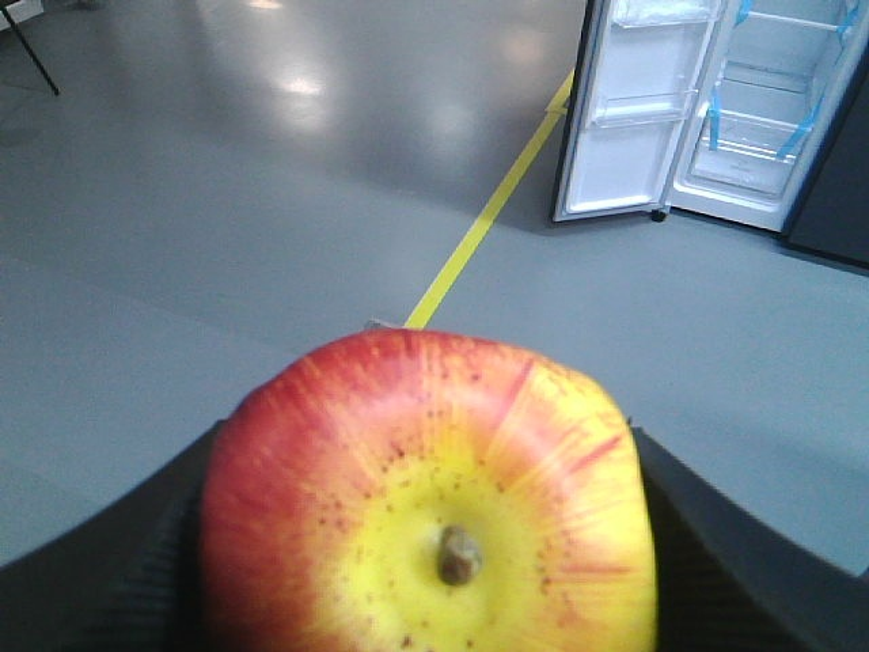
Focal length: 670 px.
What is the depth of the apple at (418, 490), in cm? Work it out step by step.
Physical size: about 6.1 cm
Edges: (204, 490), (641, 490)
Apparent size = 641 - 204 = 437 px
Distance = focal length * physical size / apparent size = 670 * 6.1 / 437 = 9.4 cm
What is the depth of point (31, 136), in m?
2.506
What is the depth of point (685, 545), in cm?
8.5
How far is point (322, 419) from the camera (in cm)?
9.2
